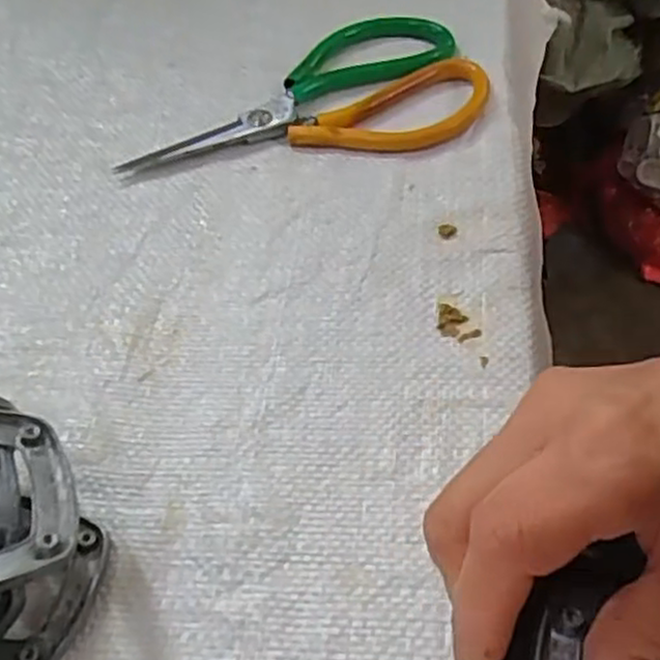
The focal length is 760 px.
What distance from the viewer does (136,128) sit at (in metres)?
0.413

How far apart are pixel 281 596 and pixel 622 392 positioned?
0.142 m

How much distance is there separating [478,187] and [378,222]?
52 mm

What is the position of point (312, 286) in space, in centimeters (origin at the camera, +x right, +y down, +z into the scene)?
(-0.7, -2.0, 33.7)

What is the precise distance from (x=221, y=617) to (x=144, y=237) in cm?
17.8

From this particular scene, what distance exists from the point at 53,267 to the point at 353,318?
14.4 centimetres

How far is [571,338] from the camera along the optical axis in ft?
3.614

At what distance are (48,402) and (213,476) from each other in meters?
0.078

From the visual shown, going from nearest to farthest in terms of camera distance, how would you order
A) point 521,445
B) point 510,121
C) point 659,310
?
point 521,445, point 510,121, point 659,310

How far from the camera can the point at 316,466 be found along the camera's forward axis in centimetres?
28.8

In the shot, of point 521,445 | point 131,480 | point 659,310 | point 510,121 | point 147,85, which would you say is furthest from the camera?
point 659,310

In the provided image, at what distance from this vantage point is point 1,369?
0.330m

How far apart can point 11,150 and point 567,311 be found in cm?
90.6

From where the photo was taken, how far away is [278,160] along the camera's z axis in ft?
1.260

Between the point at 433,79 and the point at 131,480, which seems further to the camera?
the point at 433,79

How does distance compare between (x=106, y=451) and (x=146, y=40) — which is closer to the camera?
(x=106, y=451)

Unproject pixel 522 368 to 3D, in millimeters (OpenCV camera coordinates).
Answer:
(78, 15, 304)

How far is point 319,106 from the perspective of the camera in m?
0.397

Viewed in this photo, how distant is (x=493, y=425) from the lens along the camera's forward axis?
291 millimetres

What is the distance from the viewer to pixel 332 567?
26.6 cm

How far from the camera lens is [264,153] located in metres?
0.387

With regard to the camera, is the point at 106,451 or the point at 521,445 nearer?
the point at 521,445

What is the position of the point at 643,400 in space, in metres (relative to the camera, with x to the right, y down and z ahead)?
(0.072, 0.016, 0.172)
